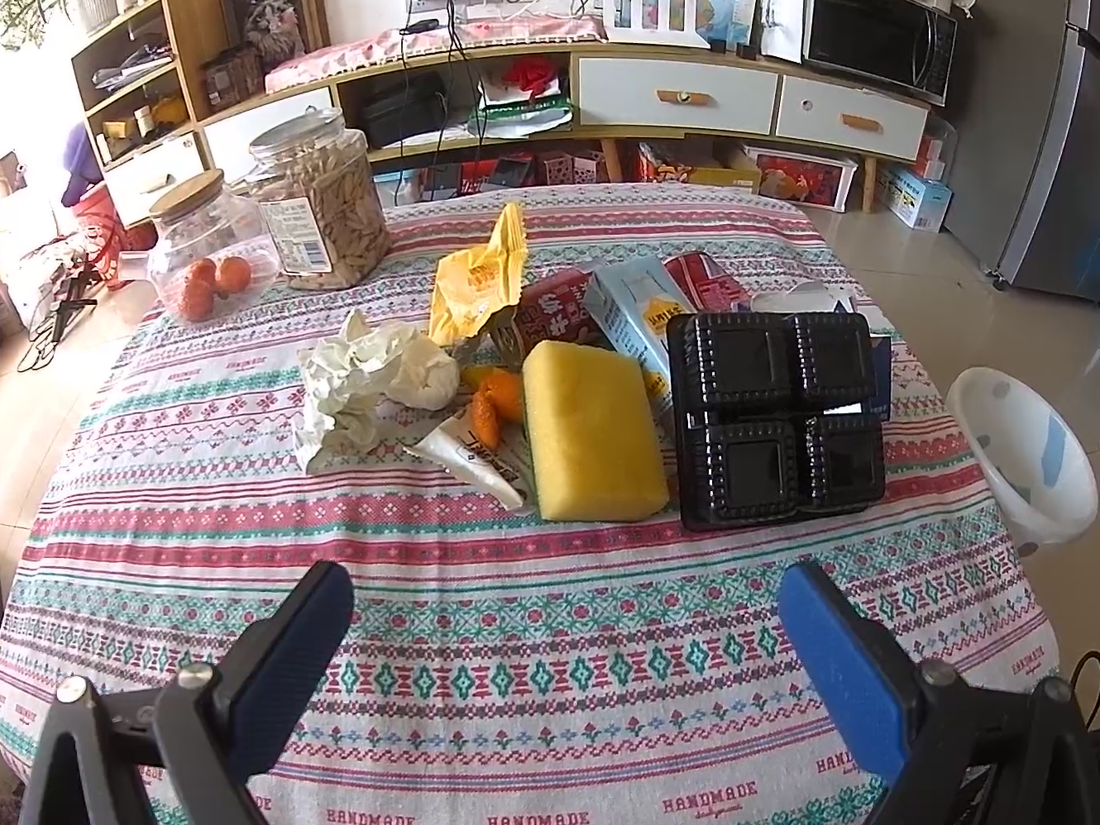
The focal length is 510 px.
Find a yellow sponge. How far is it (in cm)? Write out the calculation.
Position in the image: (593, 437)
Edge pixels: (579, 344), (606, 520)
Size in pixels = √((606 - 579)² + (520 - 344)²) = 178 px
Physical size ≈ 8.9 cm
Depth = focal length · physical size / size in pixels = 510 · 8.9 / 178 = 25.5 cm
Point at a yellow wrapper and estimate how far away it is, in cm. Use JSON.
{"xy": [478, 281], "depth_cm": 29.6}
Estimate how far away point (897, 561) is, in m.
0.232
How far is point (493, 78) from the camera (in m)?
1.007
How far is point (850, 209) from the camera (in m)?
1.227
